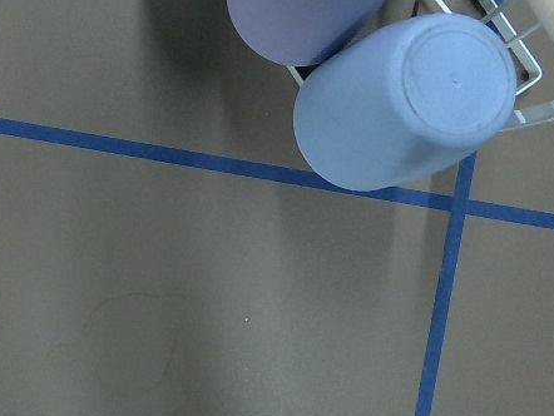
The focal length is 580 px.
In camera coordinates, pixel x=217, y=252 has a depth of thirty-eight centimetres.
Pixel x=159, y=374 sits thirty-nine centimetres from the camera.
Between pixel x=217, y=252 and pixel x=159, y=374, the distance is nine centimetres.
The camera sees pixel x=194, y=186 at a depth of thirty-eight centimetres.
